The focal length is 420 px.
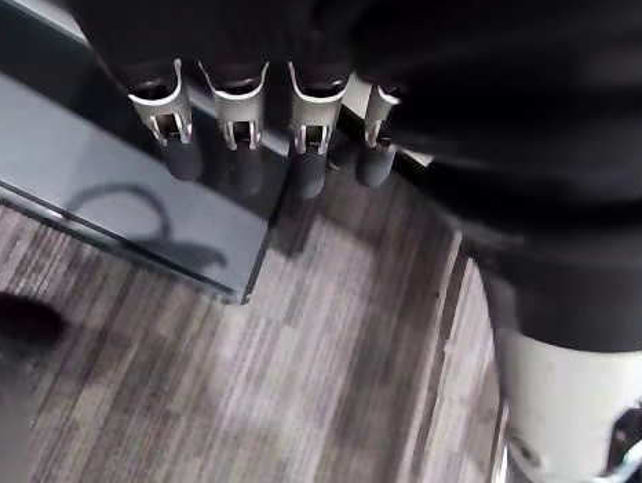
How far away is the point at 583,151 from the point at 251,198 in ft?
1.639

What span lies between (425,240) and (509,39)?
84.4cm

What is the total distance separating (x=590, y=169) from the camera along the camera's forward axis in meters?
0.059

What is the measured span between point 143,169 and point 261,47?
0.442m

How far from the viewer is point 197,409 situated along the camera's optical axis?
1.941 feet

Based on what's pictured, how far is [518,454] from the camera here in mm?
122

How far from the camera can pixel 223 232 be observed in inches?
20.25

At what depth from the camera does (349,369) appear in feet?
2.412

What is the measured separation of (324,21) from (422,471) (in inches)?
34.50

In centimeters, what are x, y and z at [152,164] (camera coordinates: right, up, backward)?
(-19.2, 8.7, -48.3)

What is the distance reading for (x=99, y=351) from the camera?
1.778ft

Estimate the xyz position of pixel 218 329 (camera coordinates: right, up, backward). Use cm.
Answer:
(-15.7, -13.4, -62.9)

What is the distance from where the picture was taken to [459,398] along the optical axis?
2.806ft

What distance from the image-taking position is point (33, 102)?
430 millimetres

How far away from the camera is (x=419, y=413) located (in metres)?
0.798

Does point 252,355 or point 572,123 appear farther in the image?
point 252,355

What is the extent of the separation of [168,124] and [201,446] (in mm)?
576

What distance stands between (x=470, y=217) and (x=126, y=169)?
46.6cm

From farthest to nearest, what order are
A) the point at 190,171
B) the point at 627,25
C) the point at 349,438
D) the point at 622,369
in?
the point at 349,438 → the point at 190,171 → the point at 622,369 → the point at 627,25

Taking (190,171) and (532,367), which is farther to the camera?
(190,171)

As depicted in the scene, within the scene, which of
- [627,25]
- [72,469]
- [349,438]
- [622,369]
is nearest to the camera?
[627,25]

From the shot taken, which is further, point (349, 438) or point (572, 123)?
point (349, 438)

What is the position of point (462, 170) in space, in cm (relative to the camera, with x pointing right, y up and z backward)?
(2.3, 1.1, -7.1)
